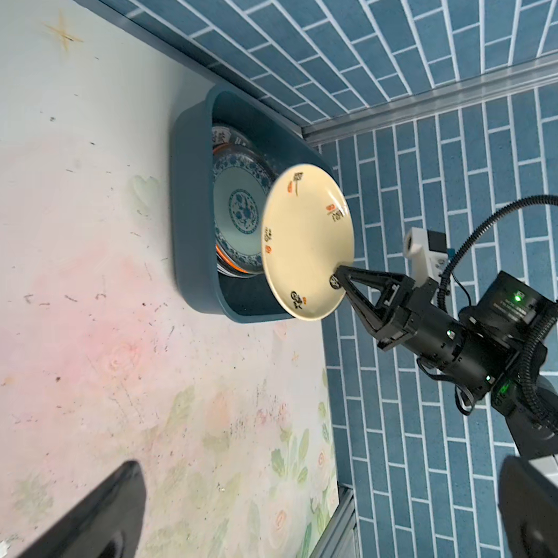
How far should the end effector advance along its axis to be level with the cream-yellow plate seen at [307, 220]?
302 millimeters
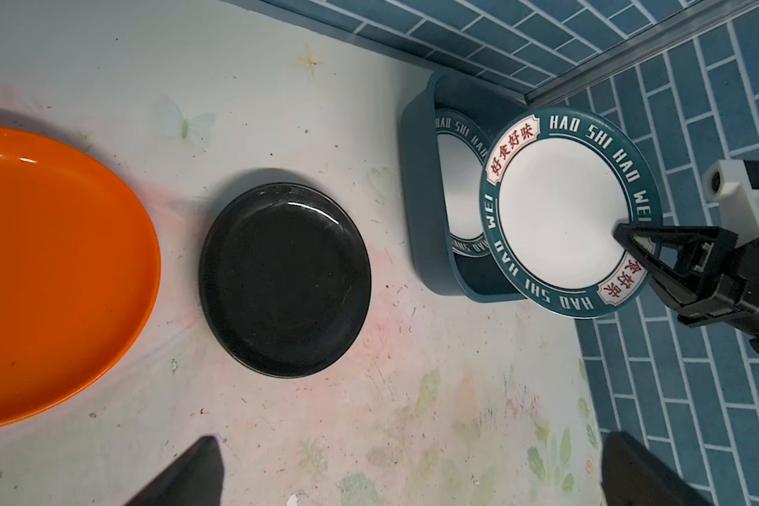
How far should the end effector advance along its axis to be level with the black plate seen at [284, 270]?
212 millimeters
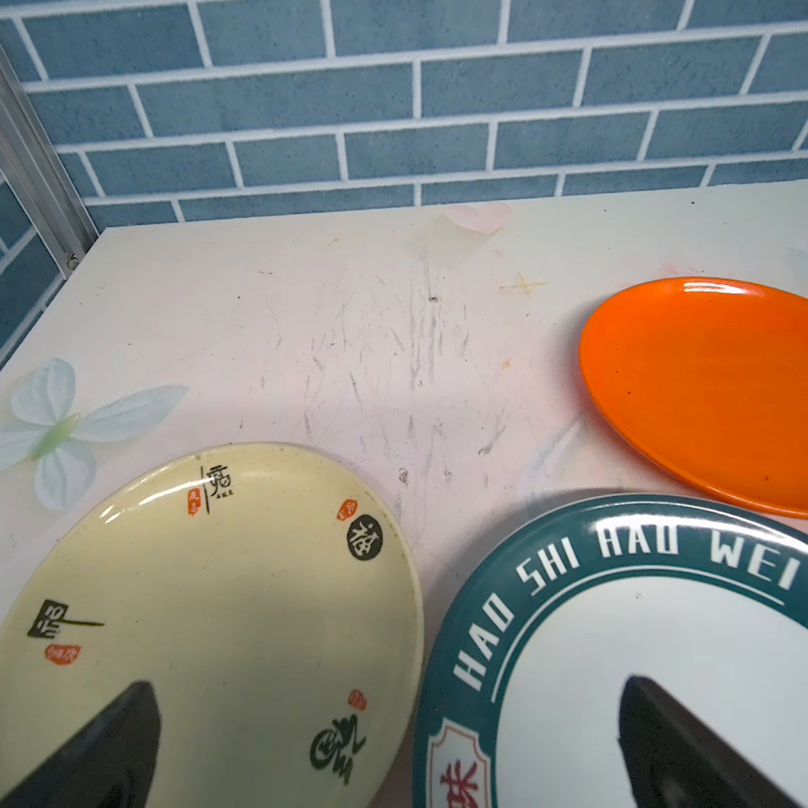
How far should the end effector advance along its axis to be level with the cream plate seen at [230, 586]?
81 millimeters
